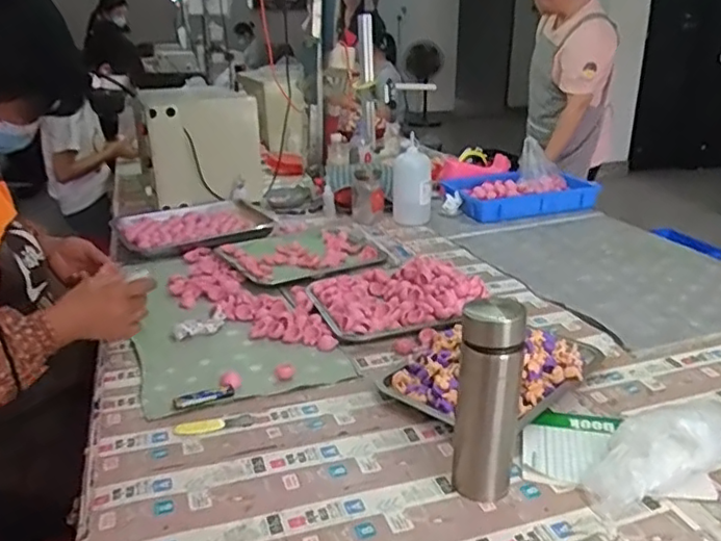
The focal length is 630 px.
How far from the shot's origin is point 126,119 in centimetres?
239.6

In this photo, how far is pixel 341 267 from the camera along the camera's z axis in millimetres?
1253

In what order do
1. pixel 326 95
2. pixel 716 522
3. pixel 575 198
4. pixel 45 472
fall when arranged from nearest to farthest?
1. pixel 716 522
2. pixel 45 472
3. pixel 575 198
4. pixel 326 95

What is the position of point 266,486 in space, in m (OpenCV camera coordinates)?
(-0.103, 0.237, 0.687)

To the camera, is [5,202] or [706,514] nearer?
[706,514]

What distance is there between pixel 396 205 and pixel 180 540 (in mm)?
1035

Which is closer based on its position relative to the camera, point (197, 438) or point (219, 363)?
point (197, 438)

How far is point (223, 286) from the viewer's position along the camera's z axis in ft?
3.758

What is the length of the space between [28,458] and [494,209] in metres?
1.121

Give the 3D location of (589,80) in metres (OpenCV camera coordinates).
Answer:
(0.781, -0.648, 2.134)

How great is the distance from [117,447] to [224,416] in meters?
0.132

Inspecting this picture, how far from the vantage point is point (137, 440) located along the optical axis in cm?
75.7

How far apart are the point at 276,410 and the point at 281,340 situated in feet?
0.590

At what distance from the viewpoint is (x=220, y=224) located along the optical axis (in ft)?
4.817

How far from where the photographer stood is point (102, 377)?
902 millimetres

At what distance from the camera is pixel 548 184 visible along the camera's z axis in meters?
1.636

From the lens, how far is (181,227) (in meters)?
1.423

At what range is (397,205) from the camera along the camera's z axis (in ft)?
4.981

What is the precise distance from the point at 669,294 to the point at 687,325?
0.386ft

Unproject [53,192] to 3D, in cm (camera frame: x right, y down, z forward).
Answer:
(-112.5, -28.4, 229.2)

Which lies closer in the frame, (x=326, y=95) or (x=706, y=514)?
(x=706, y=514)

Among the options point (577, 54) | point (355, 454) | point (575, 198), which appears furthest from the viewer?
point (577, 54)

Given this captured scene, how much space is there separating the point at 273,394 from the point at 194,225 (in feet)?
2.317
